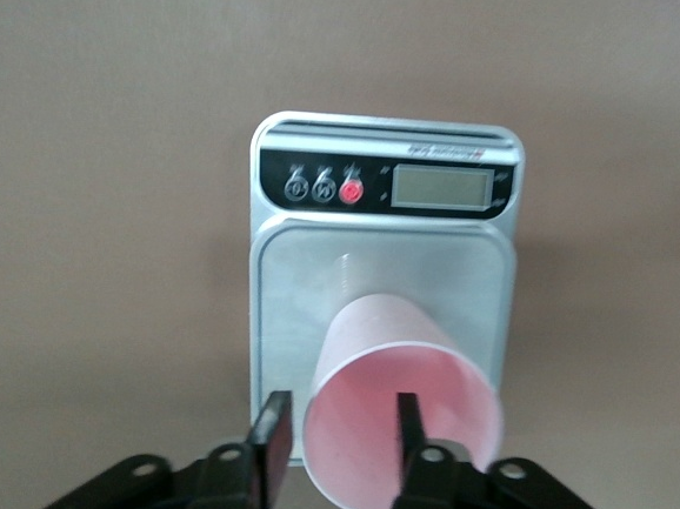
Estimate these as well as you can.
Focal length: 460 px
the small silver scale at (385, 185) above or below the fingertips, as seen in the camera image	Above.
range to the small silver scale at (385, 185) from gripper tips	0.130 metres.
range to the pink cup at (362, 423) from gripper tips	0.052 metres.
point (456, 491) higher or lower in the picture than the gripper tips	Lower.
